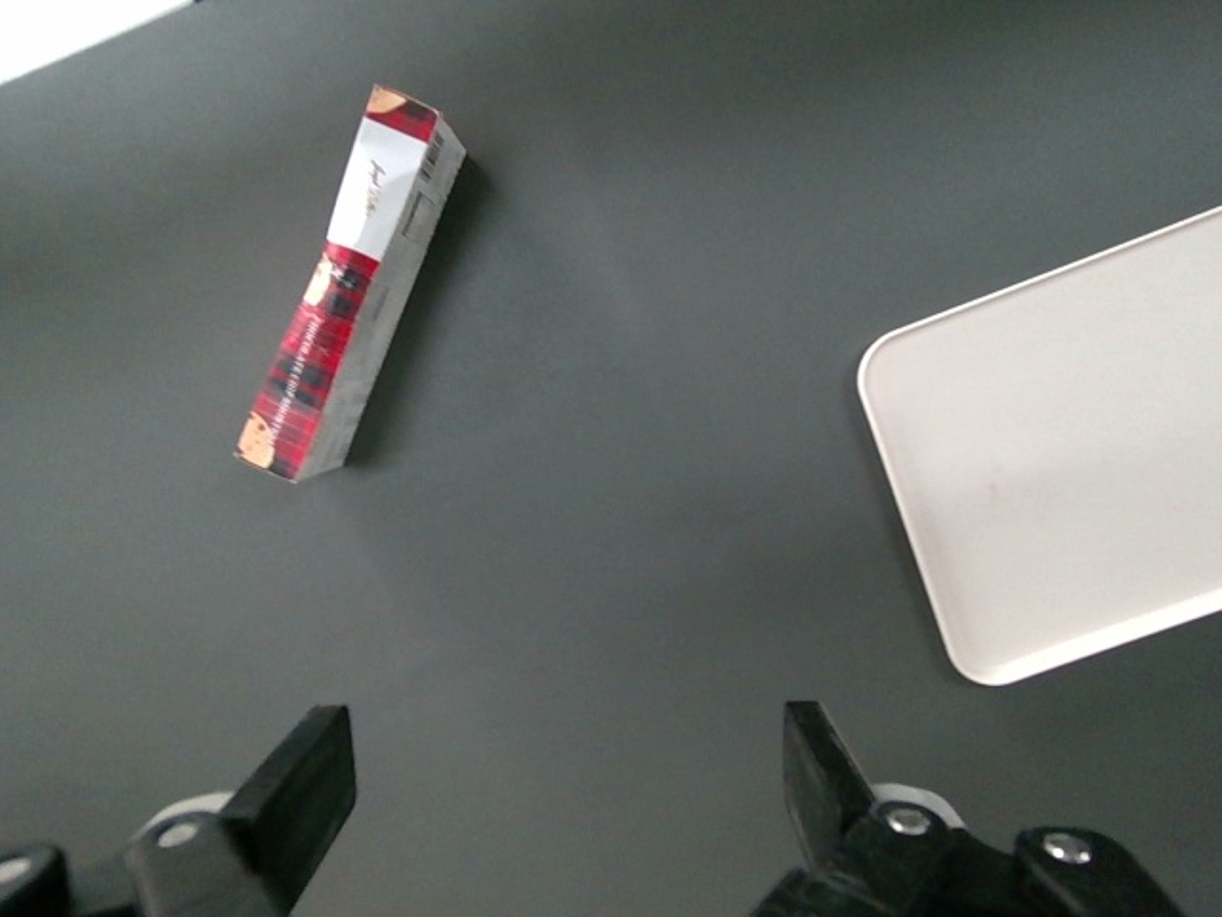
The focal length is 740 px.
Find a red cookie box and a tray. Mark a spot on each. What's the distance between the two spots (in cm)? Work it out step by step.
Red cookie box: at (354, 285), depth ≈ 42.9 cm
Tray: at (1072, 438), depth ≈ 50.9 cm
Difference in the image plane ≈ 47.5 cm
Depth difference = 50.9 - 42.9 = 8.0 cm
Straight-line distance = √(difference in the image plane² + depth difference²) = √(47.5² + 8.0²) = 48.2 cm
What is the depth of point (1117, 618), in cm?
52.2
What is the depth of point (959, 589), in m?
0.523
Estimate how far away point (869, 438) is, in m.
0.515
